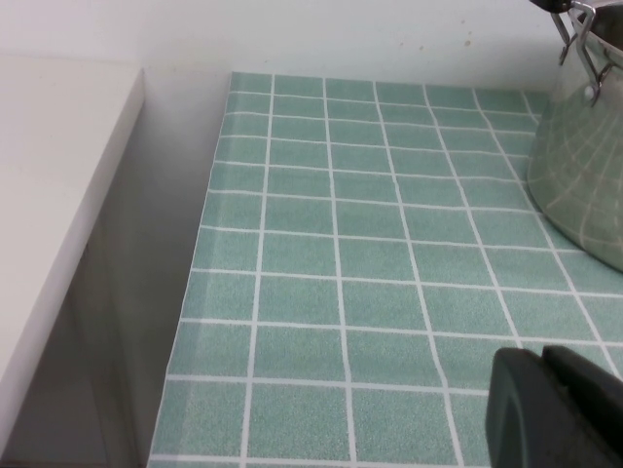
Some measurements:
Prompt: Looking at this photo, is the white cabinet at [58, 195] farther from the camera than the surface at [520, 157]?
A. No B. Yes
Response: A

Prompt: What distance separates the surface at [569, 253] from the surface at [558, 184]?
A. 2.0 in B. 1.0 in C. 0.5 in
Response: A

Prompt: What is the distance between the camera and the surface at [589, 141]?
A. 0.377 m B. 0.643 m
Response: A

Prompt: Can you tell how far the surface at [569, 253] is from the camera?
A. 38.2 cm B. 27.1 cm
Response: A

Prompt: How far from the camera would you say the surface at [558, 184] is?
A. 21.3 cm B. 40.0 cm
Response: B

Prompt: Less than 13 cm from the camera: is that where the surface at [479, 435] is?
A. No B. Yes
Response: A

